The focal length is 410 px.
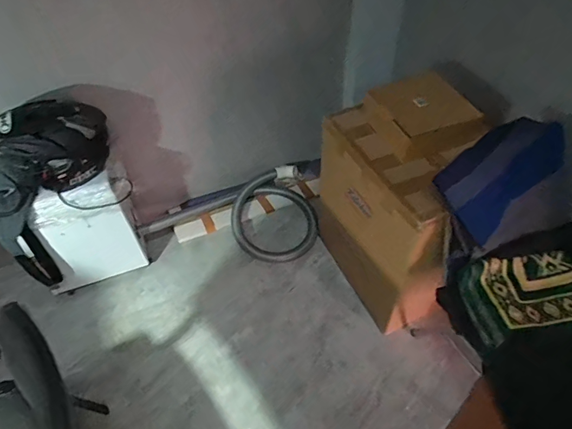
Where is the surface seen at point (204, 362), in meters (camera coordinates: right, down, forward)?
(-0.308, 0.559, 1.546)

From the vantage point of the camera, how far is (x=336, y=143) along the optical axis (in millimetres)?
1428

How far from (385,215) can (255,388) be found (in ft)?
2.464

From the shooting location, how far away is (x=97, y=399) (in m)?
1.412

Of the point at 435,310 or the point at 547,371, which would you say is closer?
the point at 547,371

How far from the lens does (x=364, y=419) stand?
1408 millimetres

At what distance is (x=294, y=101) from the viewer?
195.7 cm

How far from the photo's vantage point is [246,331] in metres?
1.549

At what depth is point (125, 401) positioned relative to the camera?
1.411m

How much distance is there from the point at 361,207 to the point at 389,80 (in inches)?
24.92

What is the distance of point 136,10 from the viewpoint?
1.429 m

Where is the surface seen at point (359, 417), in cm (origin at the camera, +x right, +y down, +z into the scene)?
(24.9, 69.1, 141.1)

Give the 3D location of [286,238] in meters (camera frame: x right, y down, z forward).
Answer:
(0.003, 0.114, 1.985)

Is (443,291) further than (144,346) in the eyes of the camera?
No

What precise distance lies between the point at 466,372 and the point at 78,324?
1.470 metres

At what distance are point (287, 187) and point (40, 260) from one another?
1.078 meters

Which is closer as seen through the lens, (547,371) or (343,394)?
(547,371)

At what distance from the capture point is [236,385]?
56.34 inches

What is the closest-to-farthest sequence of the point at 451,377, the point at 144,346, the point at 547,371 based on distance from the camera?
the point at 547,371
the point at 451,377
the point at 144,346

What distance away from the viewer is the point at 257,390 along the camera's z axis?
143.3cm

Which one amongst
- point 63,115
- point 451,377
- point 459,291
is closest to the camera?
point 459,291

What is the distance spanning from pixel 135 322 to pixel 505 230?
4.620 ft

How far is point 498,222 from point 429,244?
35.4 centimetres
